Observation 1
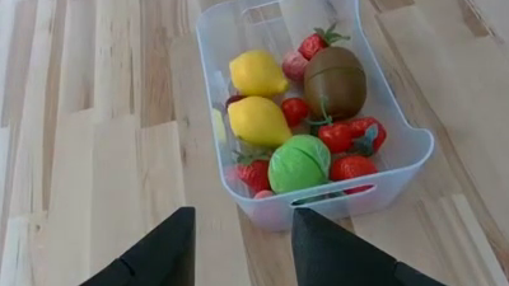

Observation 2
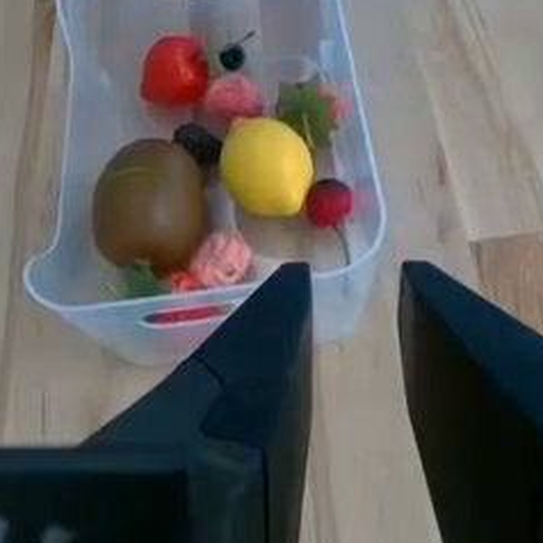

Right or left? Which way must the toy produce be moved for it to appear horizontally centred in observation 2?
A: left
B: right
B

